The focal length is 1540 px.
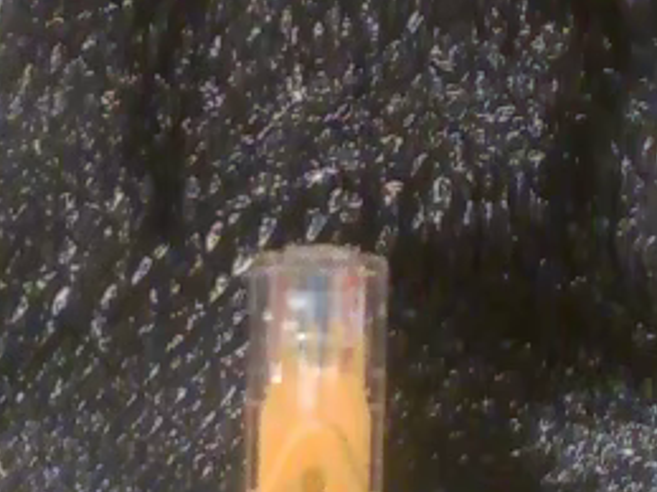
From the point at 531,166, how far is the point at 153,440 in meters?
0.111

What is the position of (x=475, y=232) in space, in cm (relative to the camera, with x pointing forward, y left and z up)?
(36.6, -3.5, 0.3)

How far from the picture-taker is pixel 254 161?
1.241 feet

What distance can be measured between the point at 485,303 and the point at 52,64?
0.126 metres

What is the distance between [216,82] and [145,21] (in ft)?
0.084

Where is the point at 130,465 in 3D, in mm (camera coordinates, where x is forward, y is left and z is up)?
(367, 47, -52)

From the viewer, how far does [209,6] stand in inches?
15.32

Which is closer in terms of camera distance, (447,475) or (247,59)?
(447,475)

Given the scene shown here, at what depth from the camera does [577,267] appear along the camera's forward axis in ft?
1.182

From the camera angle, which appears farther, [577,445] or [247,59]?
[247,59]

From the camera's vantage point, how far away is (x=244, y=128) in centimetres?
38.0

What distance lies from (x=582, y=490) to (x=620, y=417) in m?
0.019

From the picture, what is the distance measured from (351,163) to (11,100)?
8.9 cm

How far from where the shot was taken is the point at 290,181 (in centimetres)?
37.6

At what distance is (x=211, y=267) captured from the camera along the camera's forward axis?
37.4 centimetres

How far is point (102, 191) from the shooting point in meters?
0.382

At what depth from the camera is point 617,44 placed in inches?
14.52

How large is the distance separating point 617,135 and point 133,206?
11.9 centimetres

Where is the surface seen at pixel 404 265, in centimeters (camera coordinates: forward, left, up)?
(36.7, -1.8, -0.5)

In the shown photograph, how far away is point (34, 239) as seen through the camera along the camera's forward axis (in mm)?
383
